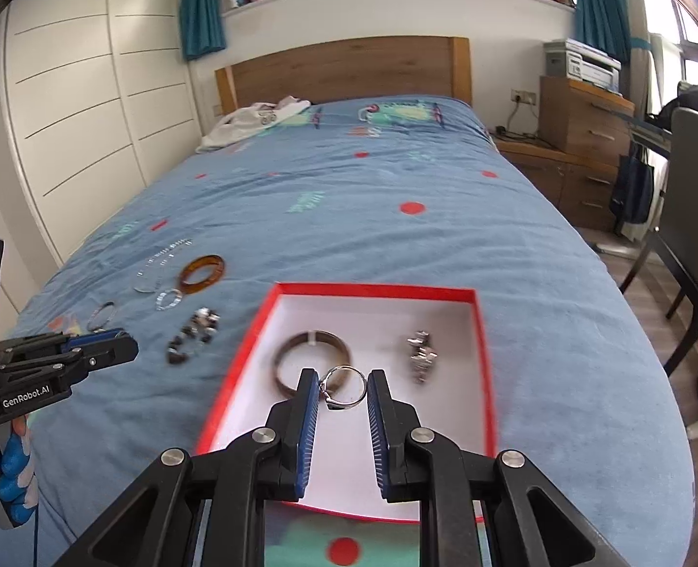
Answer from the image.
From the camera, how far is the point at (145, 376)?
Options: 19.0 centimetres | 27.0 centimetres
27.0 centimetres
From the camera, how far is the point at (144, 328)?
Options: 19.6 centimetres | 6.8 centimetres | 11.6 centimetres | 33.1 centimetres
33.1 centimetres
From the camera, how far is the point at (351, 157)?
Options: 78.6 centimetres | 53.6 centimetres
78.6 centimetres
